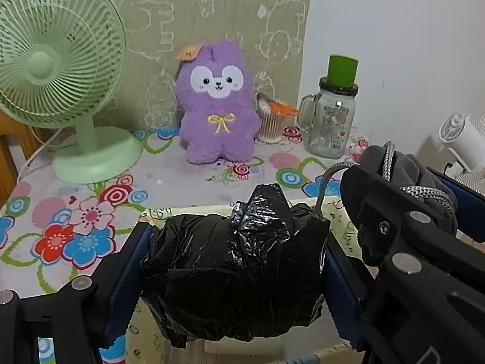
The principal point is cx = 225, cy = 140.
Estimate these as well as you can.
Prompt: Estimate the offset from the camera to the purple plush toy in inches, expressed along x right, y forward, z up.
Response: -1.1, 18.2, 4.1

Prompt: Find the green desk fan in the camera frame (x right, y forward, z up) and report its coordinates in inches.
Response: -8.3, 10.5, 5.2

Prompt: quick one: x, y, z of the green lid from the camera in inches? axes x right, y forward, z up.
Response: 7.4, 17.3, 5.7

